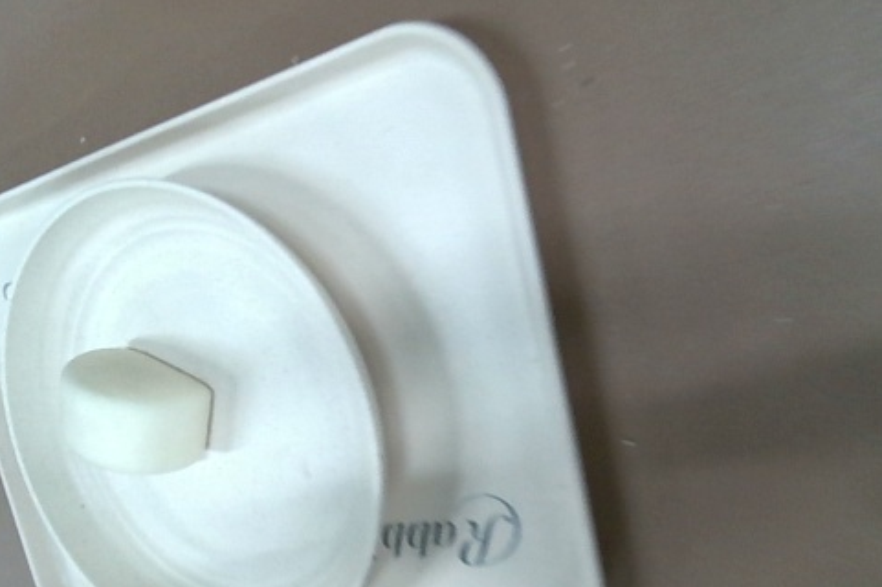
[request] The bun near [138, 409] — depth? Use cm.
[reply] 27.7 centimeters
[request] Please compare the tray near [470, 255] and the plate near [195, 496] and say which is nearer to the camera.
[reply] the tray
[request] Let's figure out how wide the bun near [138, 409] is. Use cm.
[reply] 5.7 centimeters
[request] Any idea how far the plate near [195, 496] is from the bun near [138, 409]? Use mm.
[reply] 62 millimeters
